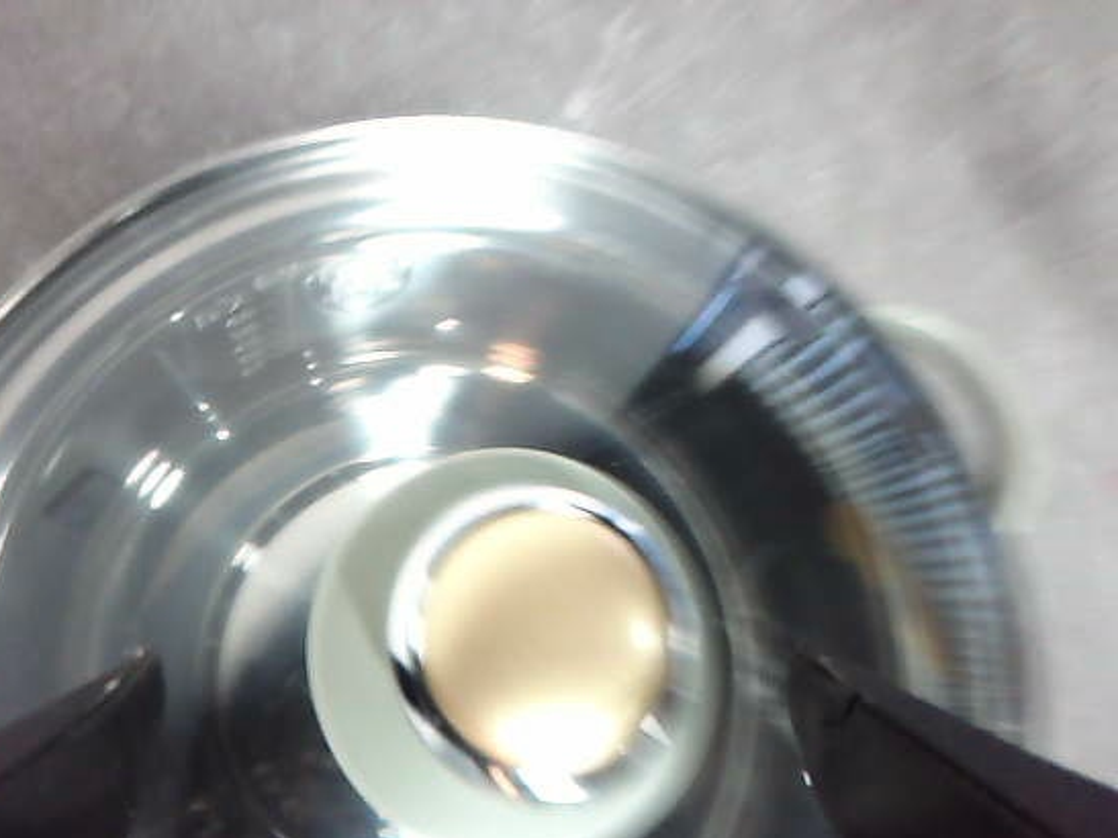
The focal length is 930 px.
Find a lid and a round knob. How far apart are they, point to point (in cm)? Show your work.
Lid: at (471, 458), depth ~ 16.7 cm
Round knob: at (542, 655), depth ~ 14.2 cm
Difference in the image plane ~ 3.3 cm
Depth difference = 16.7 - 14.2 = 2.5 cm
Total distance = sqrt(difference in the image plane**2 + depth difference**2) = sqrt(3.3**2 + 2.5**2) = 4.1 cm
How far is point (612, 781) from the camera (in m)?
0.146
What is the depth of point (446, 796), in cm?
15.3
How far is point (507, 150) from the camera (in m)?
0.217
